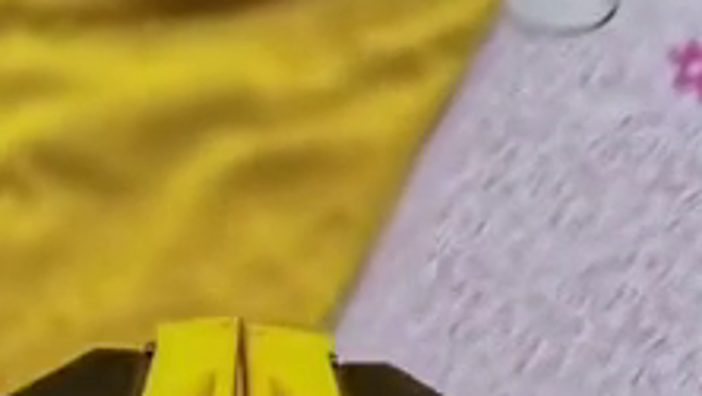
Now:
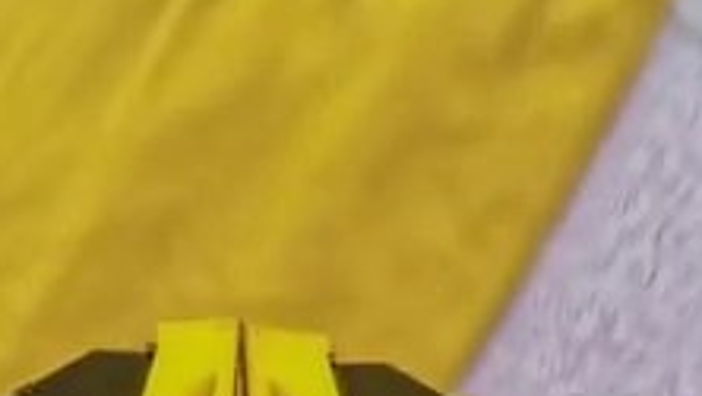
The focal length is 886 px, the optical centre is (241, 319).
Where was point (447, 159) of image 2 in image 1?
[301, 139]
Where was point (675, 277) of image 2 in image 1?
[503, 226]
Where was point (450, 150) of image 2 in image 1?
[303, 131]
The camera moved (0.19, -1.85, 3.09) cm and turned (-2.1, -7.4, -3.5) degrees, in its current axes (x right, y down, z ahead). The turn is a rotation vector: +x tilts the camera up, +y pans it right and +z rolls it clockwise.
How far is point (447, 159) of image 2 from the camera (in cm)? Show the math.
In image 1: (301, 139)
Lens distortion: small
Corrected for the turn = (301, 139) rotated by (2.1, 7.4, 3.5) degrees = (431, 109)
Disparity in y = 109 - 159 = -50 px
Pixels from centre = 109 - 319 = -210 px
Depth = (focal length * move down - pixels from centre * move ahead) / disparity = (886 * (-1.85) - (-210) * 3.09) / (-50) = (-1639.1 - (-648.9)) / (-50) = -990.2 / (-50) = 19.8 cm
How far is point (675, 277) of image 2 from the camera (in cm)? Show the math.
In image 1: (503, 226)
Lens distortion: too large to triangulate
Depth by eye: about 19.1 cm
